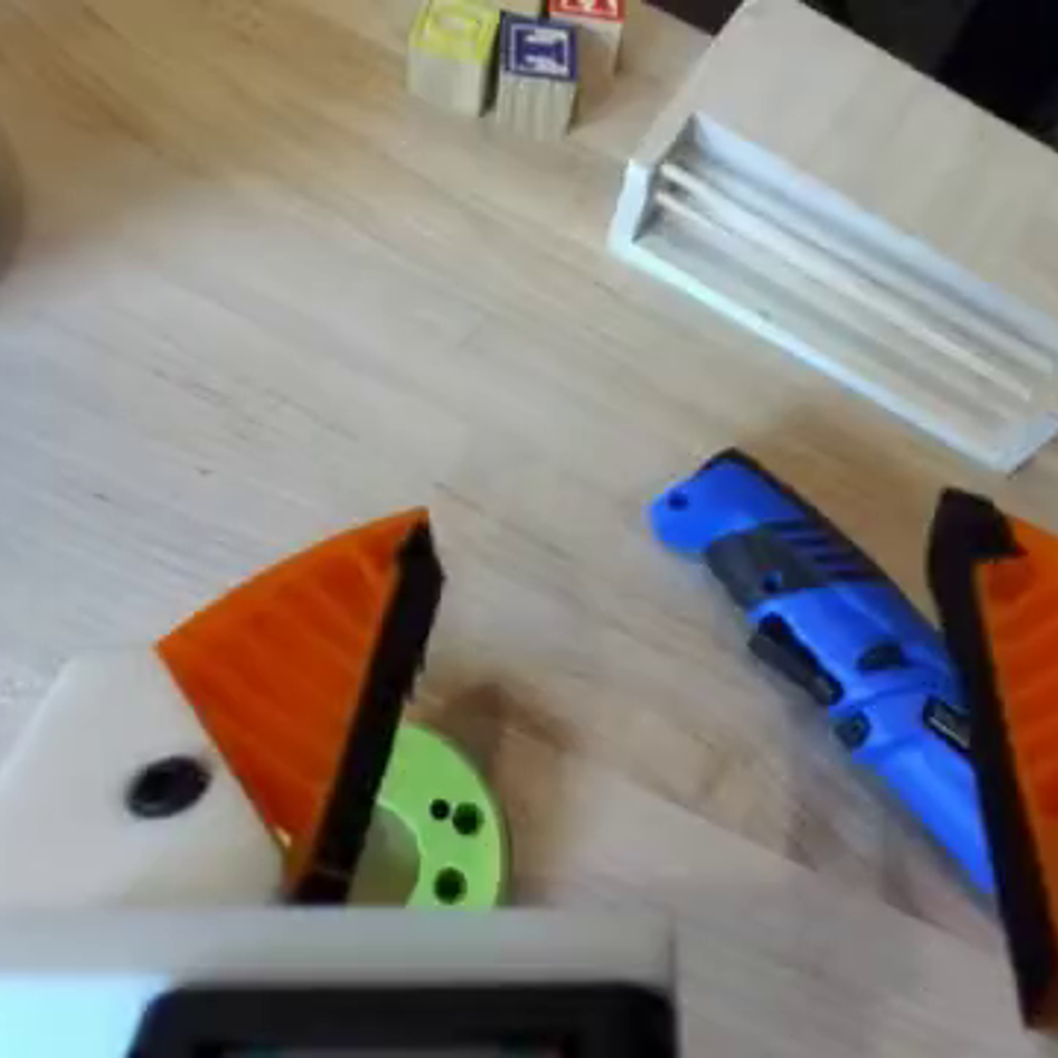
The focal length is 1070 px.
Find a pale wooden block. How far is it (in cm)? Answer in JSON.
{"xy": [448, 69], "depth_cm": 43.9}
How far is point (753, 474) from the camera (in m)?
0.382
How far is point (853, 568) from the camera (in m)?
0.368
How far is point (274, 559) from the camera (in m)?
0.366
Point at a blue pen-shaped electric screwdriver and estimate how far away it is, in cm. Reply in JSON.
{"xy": [839, 630], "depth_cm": 35.5}
